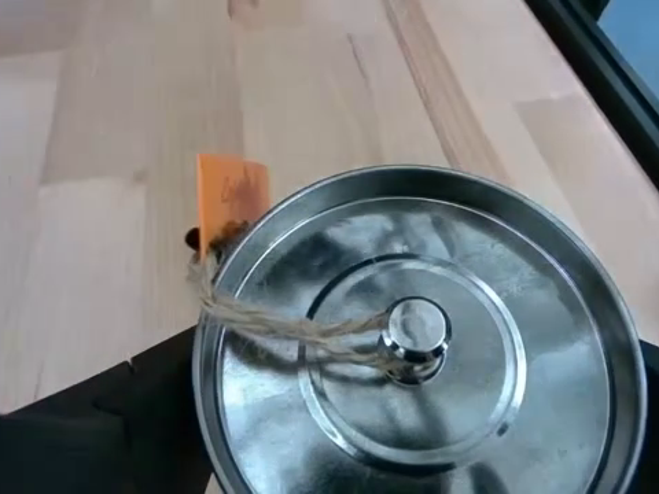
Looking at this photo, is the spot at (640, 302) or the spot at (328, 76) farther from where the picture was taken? spot at (328, 76)
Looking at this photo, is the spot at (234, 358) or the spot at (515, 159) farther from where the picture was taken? spot at (515, 159)
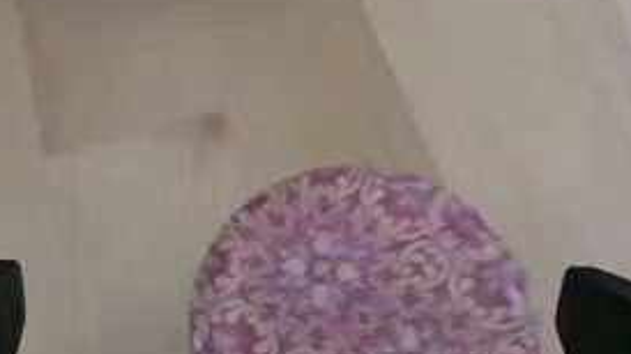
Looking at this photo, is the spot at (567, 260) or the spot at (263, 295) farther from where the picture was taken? spot at (567, 260)
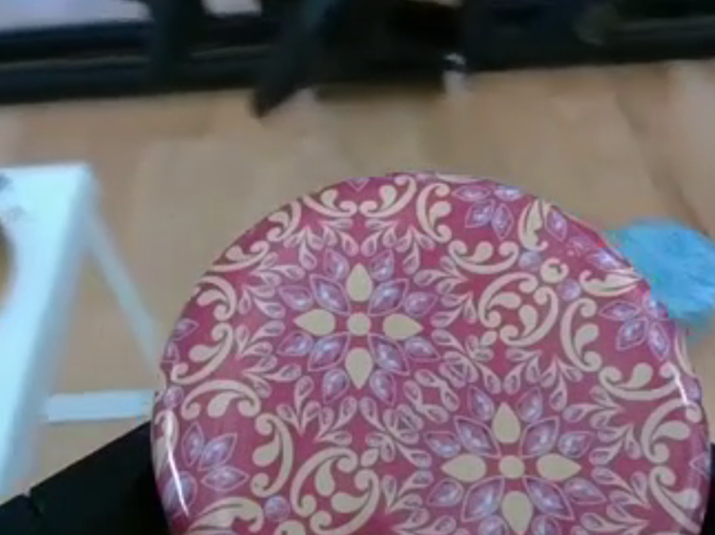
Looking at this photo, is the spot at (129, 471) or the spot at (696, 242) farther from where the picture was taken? spot at (696, 242)
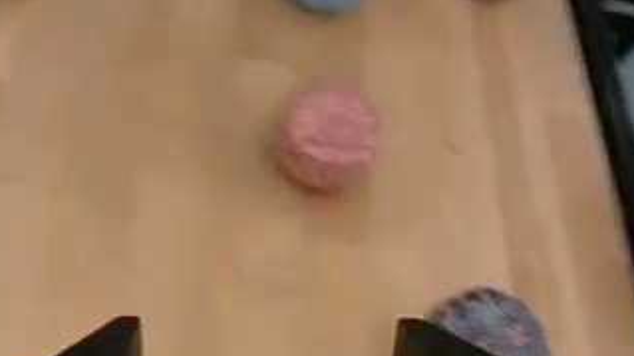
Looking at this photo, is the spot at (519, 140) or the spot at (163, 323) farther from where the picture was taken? spot at (519, 140)
